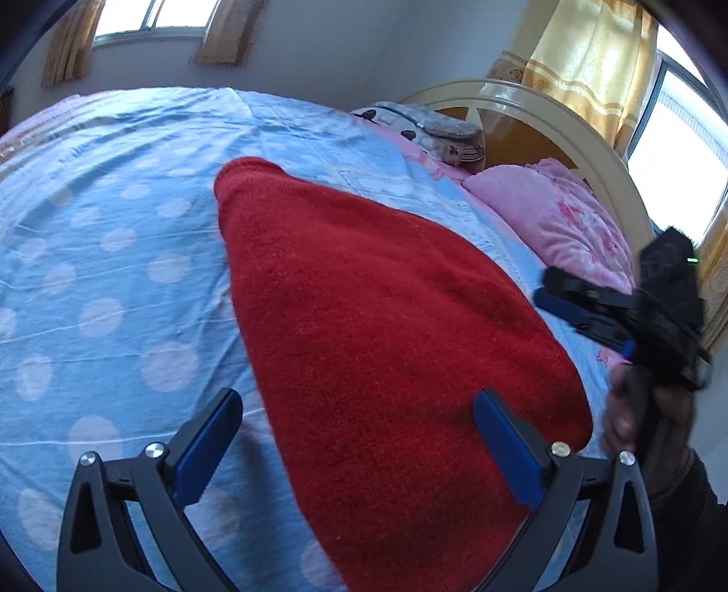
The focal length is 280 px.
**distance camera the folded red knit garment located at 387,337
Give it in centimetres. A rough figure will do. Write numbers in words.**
Eleven centimetres.

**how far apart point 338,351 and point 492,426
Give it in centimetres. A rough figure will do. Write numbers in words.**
Seven centimetres.

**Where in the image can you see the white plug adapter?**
Not visible.

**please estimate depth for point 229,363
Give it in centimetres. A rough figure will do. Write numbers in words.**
Twelve centimetres.

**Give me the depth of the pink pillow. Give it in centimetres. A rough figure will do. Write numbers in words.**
Fifty-five centimetres.

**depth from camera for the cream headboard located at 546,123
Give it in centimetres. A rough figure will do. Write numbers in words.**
Seventy-three centimetres.

